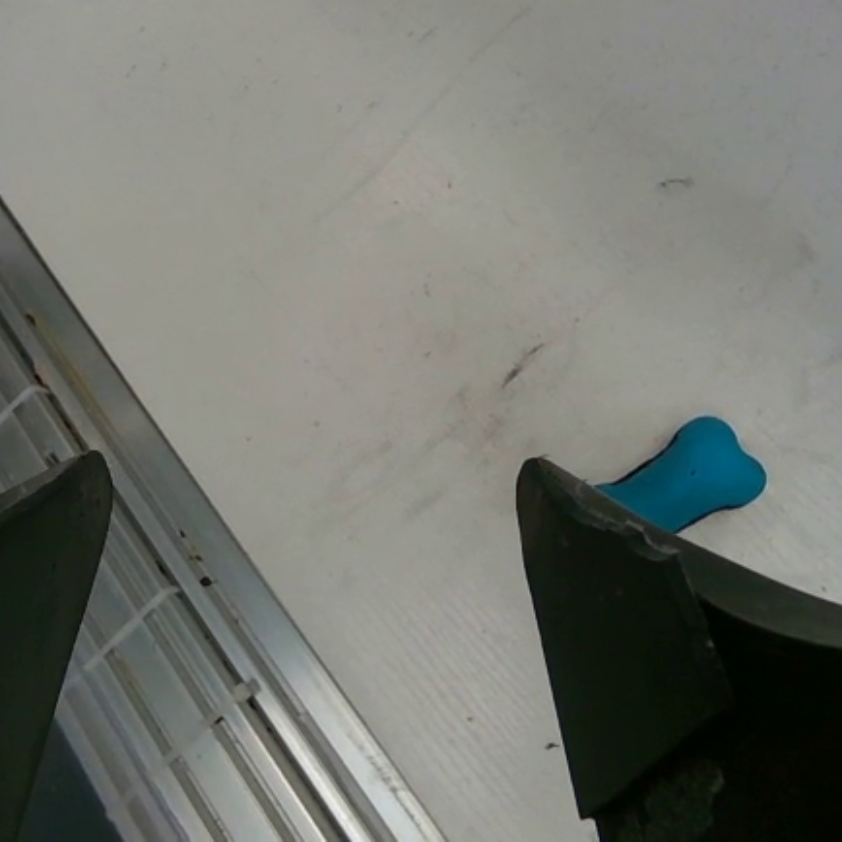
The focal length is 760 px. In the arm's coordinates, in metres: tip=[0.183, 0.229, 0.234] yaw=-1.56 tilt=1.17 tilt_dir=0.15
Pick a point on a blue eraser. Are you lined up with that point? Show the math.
Blue eraser: pixel (703, 474)
Spot straight below the gripper: (477, 541)
Offset right in the image ~ 0.095 m
Offset up in the image ~ 0.024 m
Image right, in the arm's axes = (cos(yaw), sin(yaw)) = (cos(-1.56), sin(-1.56)) = (0.011, -1.000)
Image up, in the arm's axes = (-sin(yaw), cos(yaw)) = (1.000, 0.011)
Move = offset right * image right + offset up * image up = 0.095 * (0.011, -1.000) + 0.024 * (1.000, 0.011) = (0.025, -0.095) m
New position = tip + move = (0.183, 0.229) + (0.025, -0.095) = (0.208, 0.134) m
Length of the move = sqrt(0.025**2 + (-0.095)**2) = 0.098 m
Lined up (within 0.02 m)? 0.098 >= 0.02, so no
